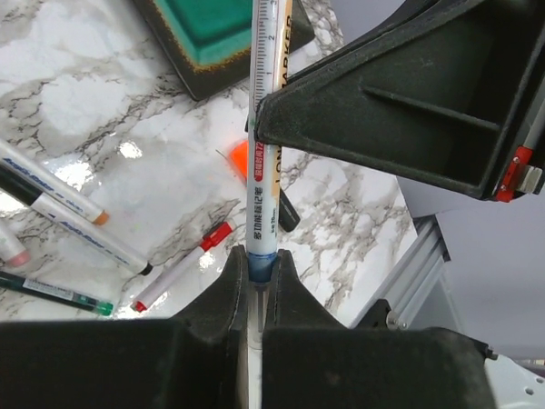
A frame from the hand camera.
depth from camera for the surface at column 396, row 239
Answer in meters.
0.535 meters
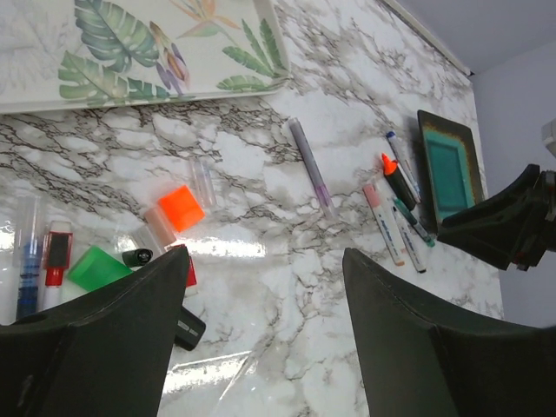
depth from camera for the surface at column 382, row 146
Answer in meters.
0.496 meters
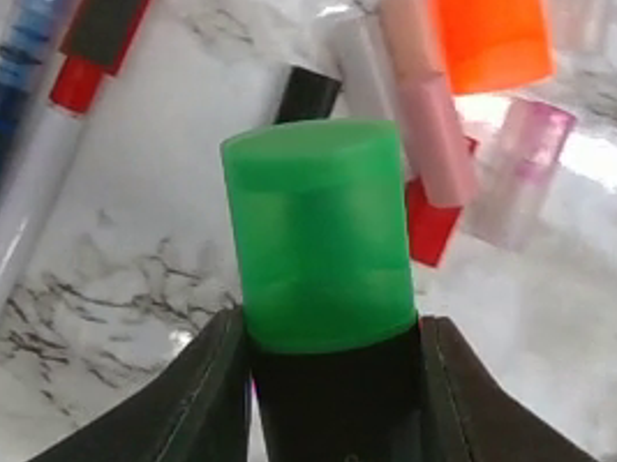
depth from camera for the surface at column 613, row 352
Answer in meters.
0.259 meters
